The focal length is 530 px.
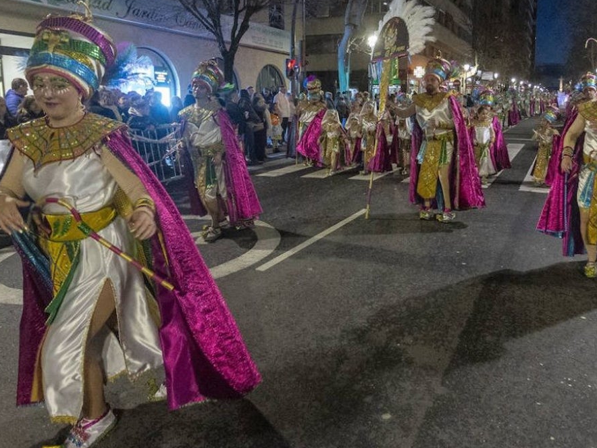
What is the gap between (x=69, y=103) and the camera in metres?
2.41

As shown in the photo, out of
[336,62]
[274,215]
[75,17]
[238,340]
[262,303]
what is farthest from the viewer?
[336,62]

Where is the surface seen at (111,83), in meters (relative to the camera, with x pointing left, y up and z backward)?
(4.86, 3.64, -13.68)

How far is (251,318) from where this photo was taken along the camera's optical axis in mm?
4207

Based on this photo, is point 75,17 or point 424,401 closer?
point 75,17

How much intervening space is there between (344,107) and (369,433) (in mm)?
16022

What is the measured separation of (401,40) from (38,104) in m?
5.77

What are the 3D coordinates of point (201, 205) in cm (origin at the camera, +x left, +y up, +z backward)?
(131, 25, -721)

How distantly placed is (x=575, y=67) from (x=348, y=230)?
62966 millimetres

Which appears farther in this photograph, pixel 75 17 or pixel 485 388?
pixel 485 388

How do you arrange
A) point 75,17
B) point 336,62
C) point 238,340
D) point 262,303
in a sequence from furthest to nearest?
point 336,62
point 262,303
point 238,340
point 75,17

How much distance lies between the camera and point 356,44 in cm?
2583

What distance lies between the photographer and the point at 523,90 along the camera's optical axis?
58.1 metres

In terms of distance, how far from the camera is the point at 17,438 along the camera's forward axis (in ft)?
9.00

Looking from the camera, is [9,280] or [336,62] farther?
[336,62]

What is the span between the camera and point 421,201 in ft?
25.1

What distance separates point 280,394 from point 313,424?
334 mm

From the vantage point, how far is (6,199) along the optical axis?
2375 millimetres

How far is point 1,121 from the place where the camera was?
8234 millimetres

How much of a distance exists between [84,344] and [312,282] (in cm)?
283

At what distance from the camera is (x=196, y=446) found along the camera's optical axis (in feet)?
8.75

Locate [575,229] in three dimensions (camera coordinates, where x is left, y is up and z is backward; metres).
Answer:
(-2.76, -0.05, -5.36)

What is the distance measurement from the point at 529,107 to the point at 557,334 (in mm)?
54785
